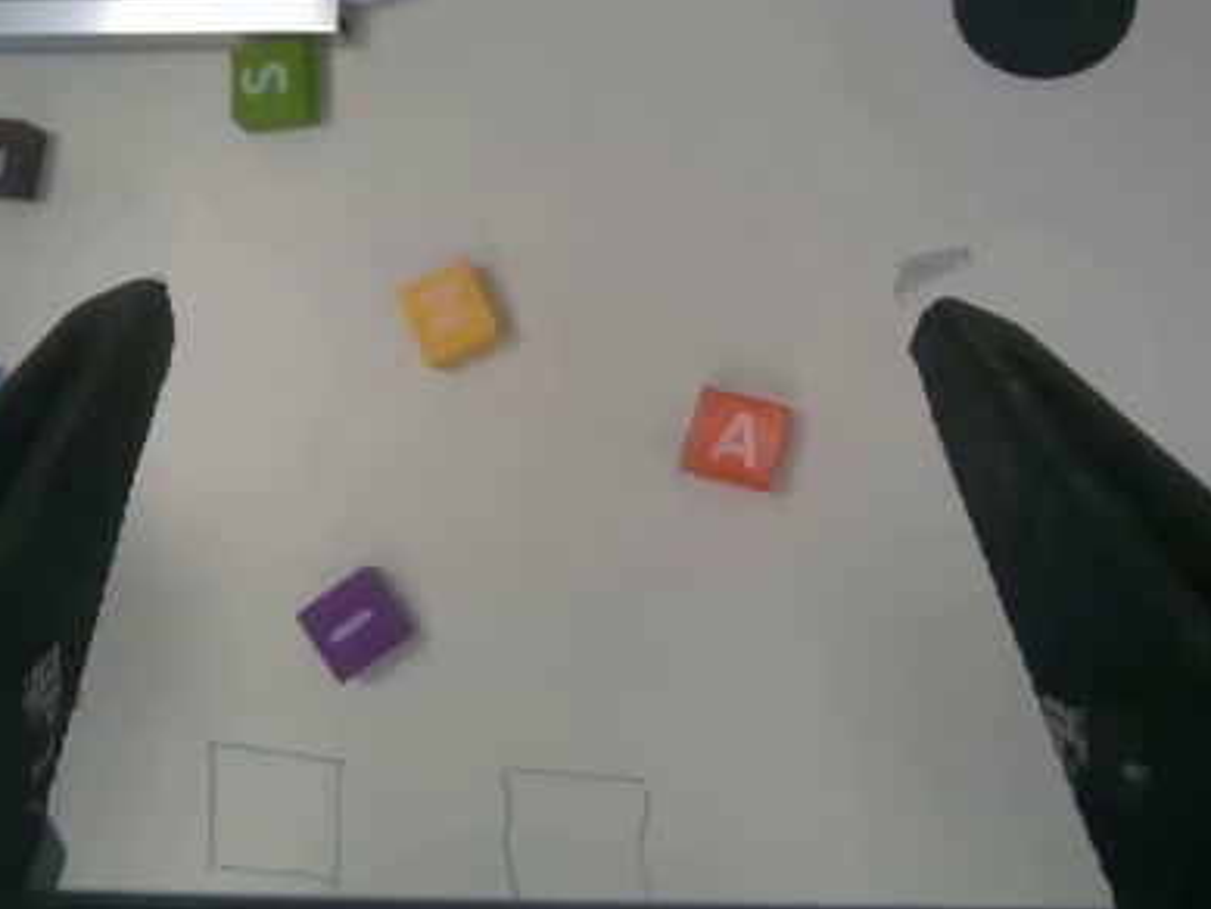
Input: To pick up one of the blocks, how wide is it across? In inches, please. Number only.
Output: 1.3
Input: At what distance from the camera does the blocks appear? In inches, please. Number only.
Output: 13.4
